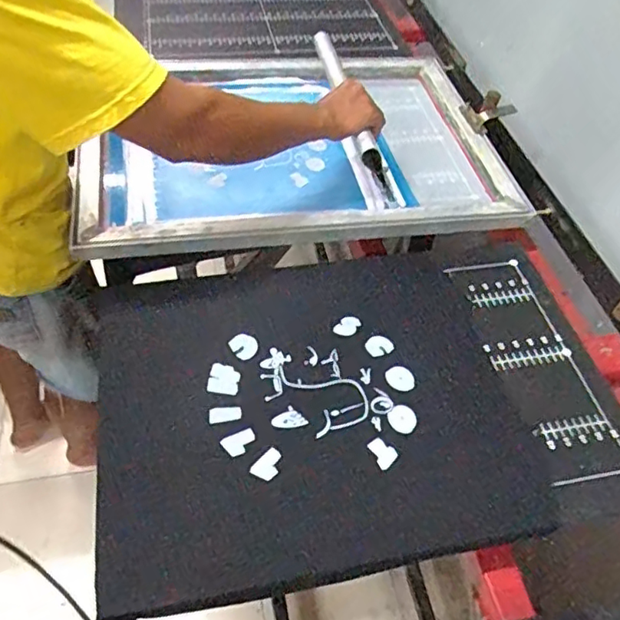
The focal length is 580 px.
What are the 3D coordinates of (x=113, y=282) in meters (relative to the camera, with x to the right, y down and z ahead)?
(-0.284, -0.040, 0.846)

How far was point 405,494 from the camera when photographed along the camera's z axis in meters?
0.611

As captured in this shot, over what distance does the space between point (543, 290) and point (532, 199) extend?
0.599 ft

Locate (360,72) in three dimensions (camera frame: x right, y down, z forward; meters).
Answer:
(0.101, -0.475, 1.168)

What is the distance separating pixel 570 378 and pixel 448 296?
0.610ft

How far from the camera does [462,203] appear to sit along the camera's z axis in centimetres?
90.0

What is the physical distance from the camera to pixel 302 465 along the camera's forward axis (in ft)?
2.067

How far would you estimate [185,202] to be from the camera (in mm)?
903

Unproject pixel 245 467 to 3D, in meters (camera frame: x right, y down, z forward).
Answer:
(-0.069, 0.169, 0.626)

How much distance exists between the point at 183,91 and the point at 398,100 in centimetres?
62.8

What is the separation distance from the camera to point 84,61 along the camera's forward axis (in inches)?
22.13

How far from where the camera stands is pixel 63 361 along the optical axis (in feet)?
3.113

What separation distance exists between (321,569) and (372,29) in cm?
115.9

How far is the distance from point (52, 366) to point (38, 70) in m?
0.536

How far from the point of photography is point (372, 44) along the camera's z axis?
1274 mm

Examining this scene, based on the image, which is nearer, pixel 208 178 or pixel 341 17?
pixel 208 178

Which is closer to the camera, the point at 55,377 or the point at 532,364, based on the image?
the point at 532,364

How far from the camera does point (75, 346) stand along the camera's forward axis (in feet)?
3.044

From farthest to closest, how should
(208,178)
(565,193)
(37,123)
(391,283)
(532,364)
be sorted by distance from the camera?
(565,193), (208,178), (391,283), (532,364), (37,123)

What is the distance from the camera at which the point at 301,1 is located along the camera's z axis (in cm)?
141.8

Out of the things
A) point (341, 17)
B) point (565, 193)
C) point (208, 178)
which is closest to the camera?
point (208, 178)

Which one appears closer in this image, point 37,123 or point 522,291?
point 37,123

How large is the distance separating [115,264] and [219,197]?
0.199 metres
